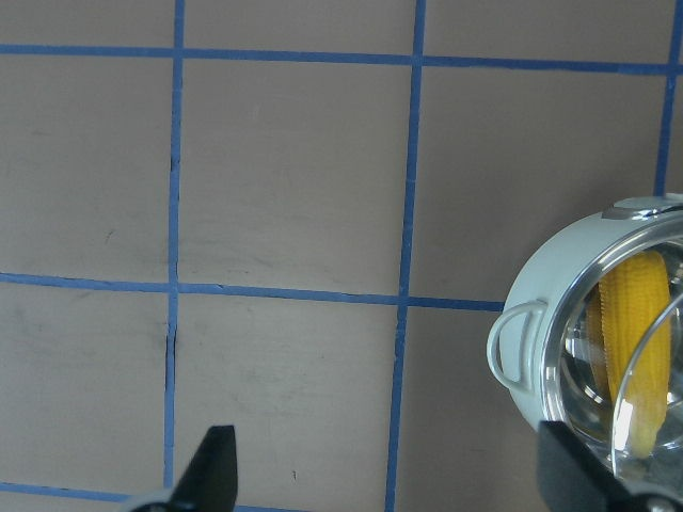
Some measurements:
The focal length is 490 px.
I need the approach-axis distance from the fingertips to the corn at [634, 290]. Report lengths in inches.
9.3 inches.
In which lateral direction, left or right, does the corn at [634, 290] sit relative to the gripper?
Right.
